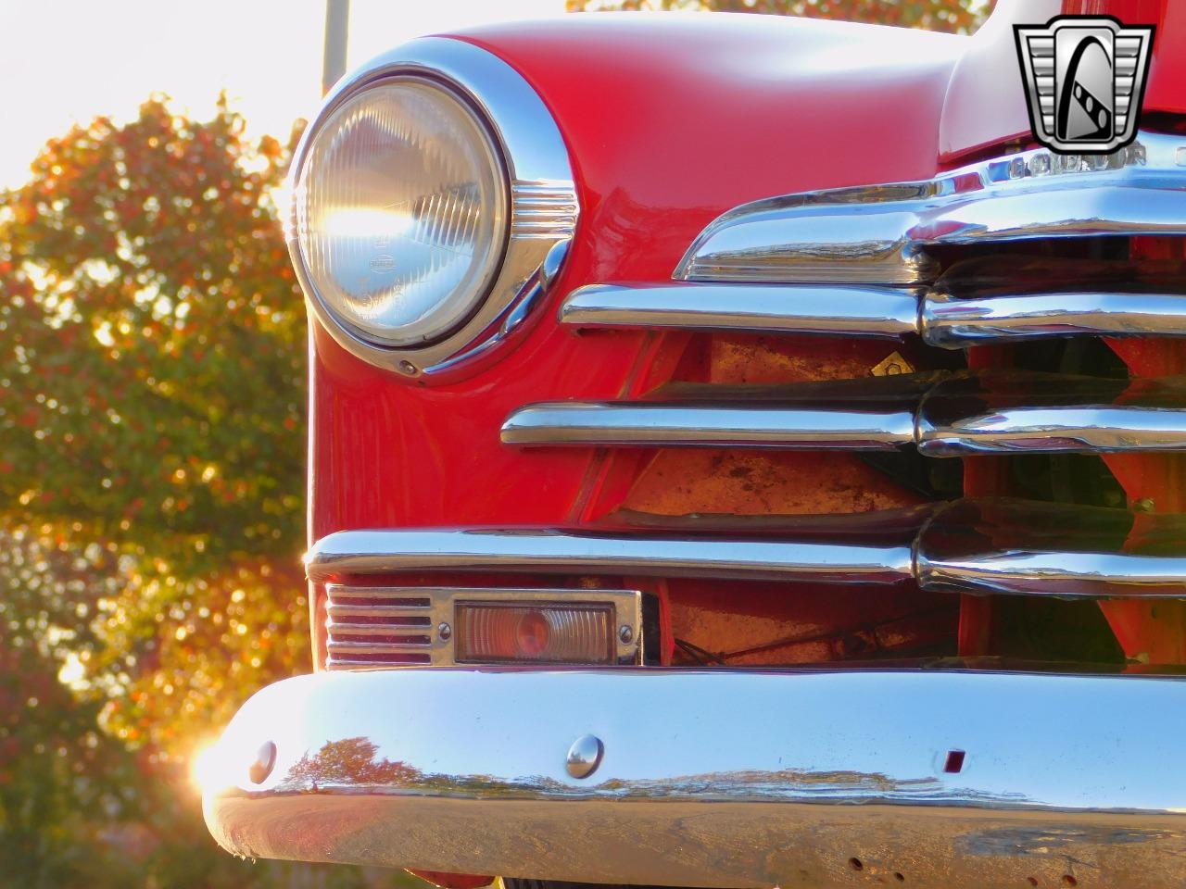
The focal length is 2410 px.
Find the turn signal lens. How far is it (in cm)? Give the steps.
Position in the image: (534, 633)
Edge pixels: (457, 632), (612, 634)
Apparent span = sqrt((612 - 457)**2 + (634 - 632)**2) = 155 px
True span ~ 10.1 cm
Depth = focal length * true span / apparent span = 2410 * 10.1 / 155 = 157.0 cm
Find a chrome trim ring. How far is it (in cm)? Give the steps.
Position in the image: (525, 189)
Edge pixels: (449, 378), (485, 51)
Apparent span = sqrt((485 - 449)**2 + (378 - 51)**2) = 329 px
True span ~ 21.5 cm
Depth = focal length * true span / apparent span = 2410 * 21.5 / 329 = 157.5 cm
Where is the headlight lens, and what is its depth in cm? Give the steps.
Position in the image: (402, 211)
Edge pixels: (400, 346), (407, 76)
Apparent span = sqrt((407 - 400)**2 + (346 - 76)**2) = 270 px
True span ~ 17.8 cm
Depth = focal length * true span / apparent span = 2410 * 17.8 / 270 = 158.9 cm
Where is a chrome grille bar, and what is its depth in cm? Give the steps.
Position in the image: (609, 557)
Edge pixels: (309, 553), (912, 557)
Apparent span = sqrt((912 - 309)**2 + (557 - 553)**2) = 603 px
True span ~ 37.9 cm
Depth = focal length * true span / apparent span = 2410 * 37.9 / 603 = 151.5 cm
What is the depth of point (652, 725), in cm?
136.7
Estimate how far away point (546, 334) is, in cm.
158.6
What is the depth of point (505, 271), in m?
1.562
